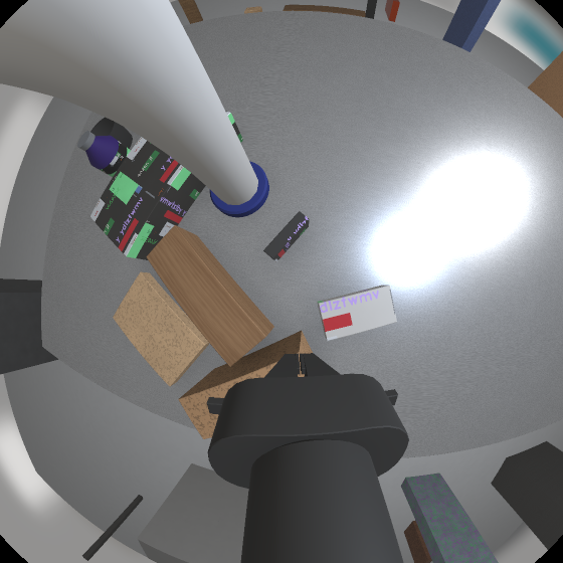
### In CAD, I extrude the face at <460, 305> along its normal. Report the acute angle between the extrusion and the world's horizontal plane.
about 90°

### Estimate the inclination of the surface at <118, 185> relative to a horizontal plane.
about 0°

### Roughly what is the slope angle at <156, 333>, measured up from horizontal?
about 0°

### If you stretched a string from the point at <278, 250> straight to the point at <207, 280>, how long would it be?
about 4 in

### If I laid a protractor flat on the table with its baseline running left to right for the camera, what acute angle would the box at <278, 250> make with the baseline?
about 48°

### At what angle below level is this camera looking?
about 84°

